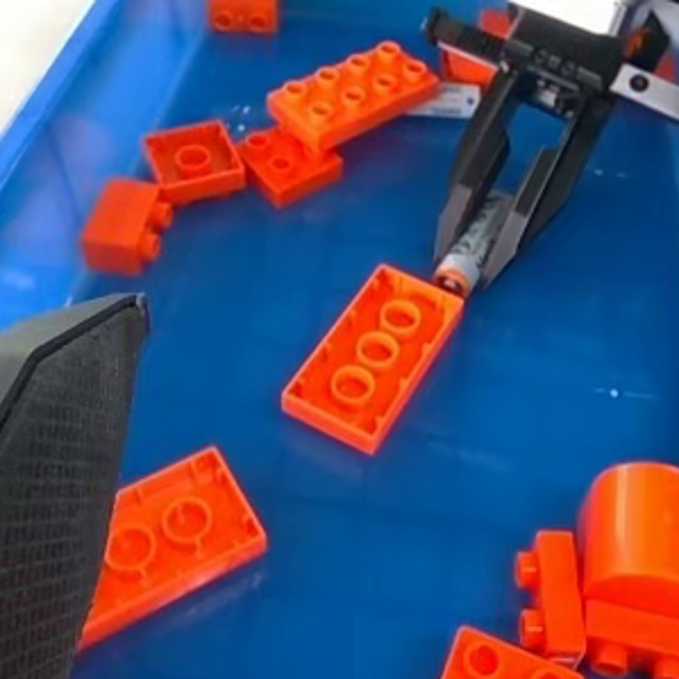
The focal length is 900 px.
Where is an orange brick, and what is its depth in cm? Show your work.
Location: (359, 378)
Edges: (331, 329), (416, 382)
Span in the image = √((416 − 331)² + (382 − 329)²) = 100 px
True span ≈ 3.0 cm
Distance = focal length × true span / span in the image = 900 × 3.0 / 100 = 27.0 cm
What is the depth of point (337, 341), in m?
0.26
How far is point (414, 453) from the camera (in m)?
0.25
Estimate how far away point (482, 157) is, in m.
0.29
